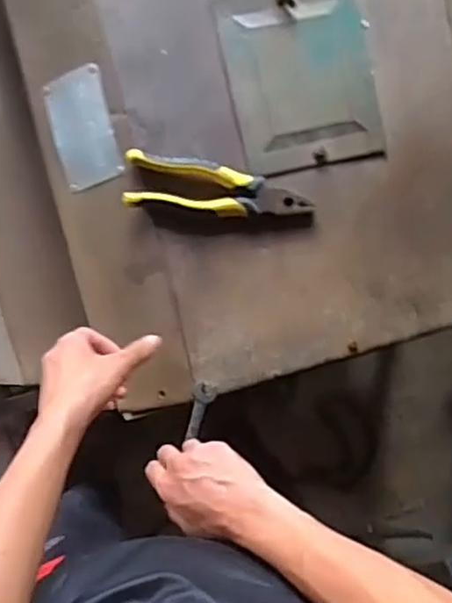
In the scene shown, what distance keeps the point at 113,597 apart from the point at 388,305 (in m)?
0.444

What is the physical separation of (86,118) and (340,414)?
1038 millimetres

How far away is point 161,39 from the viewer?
2.228 ft

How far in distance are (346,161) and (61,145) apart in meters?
0.303

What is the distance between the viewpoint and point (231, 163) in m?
0.690

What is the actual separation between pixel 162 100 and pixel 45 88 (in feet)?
0.411

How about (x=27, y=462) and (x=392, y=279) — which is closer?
(x=27, y=462)

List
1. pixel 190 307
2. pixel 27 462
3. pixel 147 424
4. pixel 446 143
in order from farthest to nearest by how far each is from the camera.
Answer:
pixel 147 424, pixel 446 143, pixel 190 307, pixel 27 462

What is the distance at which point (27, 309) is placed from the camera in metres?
0.763

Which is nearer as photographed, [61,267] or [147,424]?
[61,267]

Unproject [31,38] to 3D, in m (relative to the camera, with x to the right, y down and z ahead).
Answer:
(-0.204, -0.273, 0.694)

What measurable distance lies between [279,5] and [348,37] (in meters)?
0.081

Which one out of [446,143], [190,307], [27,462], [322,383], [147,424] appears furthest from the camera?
[322,383]

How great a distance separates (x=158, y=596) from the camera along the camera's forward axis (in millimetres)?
416

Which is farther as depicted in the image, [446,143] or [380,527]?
[380,527]

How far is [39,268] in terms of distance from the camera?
2.505 ft

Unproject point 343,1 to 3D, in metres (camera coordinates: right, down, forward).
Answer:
(0.122, -0.311, 0.715)

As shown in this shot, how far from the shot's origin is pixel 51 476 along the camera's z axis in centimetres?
45.1

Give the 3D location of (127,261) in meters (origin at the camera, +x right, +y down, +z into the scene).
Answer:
(-0.102, -0.042, 0.679)

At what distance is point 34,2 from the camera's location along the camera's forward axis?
68.8cm

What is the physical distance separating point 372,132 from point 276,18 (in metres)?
0.155

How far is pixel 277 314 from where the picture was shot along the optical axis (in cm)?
69.8

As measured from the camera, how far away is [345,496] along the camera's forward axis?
151.1cm
